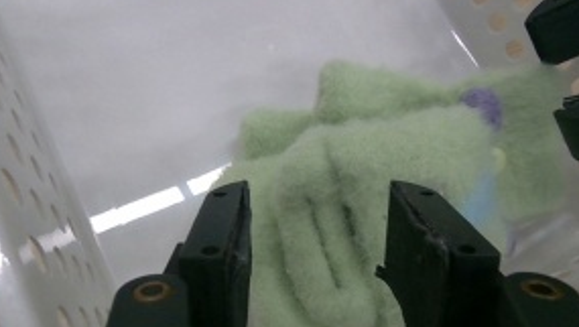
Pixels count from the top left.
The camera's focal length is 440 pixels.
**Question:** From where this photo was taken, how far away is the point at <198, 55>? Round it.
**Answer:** About 18 centimeters.

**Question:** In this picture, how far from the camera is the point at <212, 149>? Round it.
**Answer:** About 17 centimeters.

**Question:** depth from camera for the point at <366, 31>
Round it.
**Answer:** About 21 centimeters.

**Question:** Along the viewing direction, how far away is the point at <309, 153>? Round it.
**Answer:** About 13 centimeters.

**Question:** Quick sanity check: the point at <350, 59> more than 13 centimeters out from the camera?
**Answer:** Yes.

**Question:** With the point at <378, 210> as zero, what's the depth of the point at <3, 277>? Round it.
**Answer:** About -5 centimeters.

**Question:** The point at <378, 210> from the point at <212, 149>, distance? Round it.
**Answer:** About 8 centimeters.

